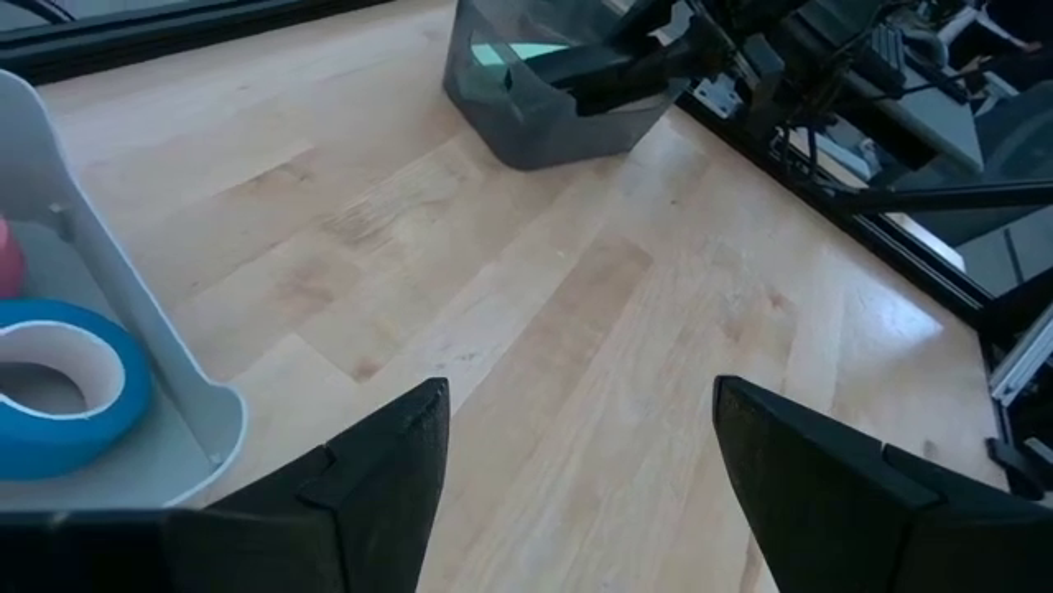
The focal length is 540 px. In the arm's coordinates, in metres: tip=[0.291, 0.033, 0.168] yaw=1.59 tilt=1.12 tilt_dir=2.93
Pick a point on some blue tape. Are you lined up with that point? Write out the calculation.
Blue tape: at (68, 387)
Spot straight below the gripper: (381, 584)
Gap right in the image ≈ -0.141 m
Gap up in the image ≈ 0.057 m
Image right, in the arm's axes = (cos(yaw), sin(yaw)) = (cos(1.59), sin(1.59)) = (-0.019, 1.000)
Image up, in the arm's axes = (-sin(yaw), cos(yaw)) = (-1.000, -0.019)
Move = gap right × image right + gap up × image up = -0.141 × (-0.019, 1.000) + 0.057 × (-1.000, -0.019) = (-0.054, -0.142) m
Target = tip + move = (0.291, 0.033) + (-0.054, -0.142) = (0.237, -0.109) m
Length of the move = √((-0.054)² + (-0.142)²) = 0.152 m
Lined up (within 0.02 m)? 0.152 ≥ 0.02, so no
